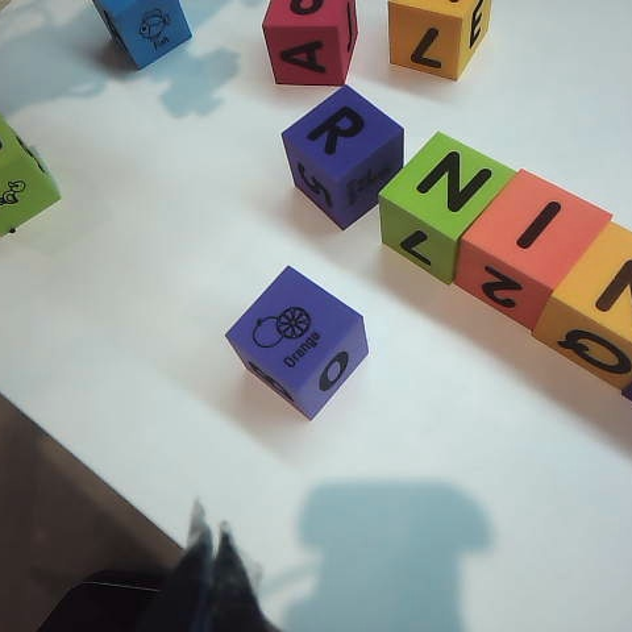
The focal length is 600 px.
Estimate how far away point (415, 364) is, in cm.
33.9
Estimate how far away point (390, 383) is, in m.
0.337
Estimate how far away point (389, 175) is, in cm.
36.9
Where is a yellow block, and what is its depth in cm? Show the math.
Location: (440, 33)
Edges: (389, 40), (482, 40)
Apparent size = 482 − 389 = 93 px
Real size ≈ 6.3 cm
Depth = focal length × real size ÷ apparent size = 600 × 6.3 ÷ 93 = 40.6 cm
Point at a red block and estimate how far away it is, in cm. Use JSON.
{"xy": [308, 40], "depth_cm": 40.1}
